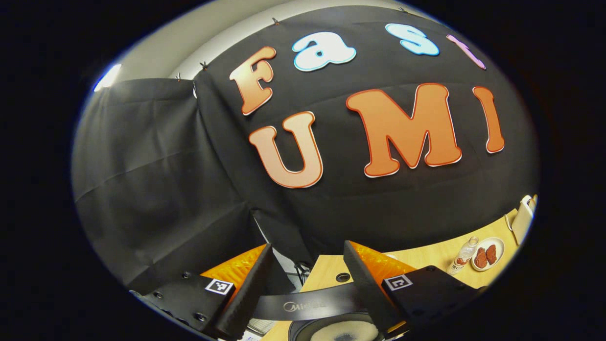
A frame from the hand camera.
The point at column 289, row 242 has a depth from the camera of 90.8 cm.
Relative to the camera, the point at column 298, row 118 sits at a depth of 53.9 cm.
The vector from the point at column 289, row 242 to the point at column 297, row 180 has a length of 54.8 cm.
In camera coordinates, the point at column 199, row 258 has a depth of 46.9 cm.
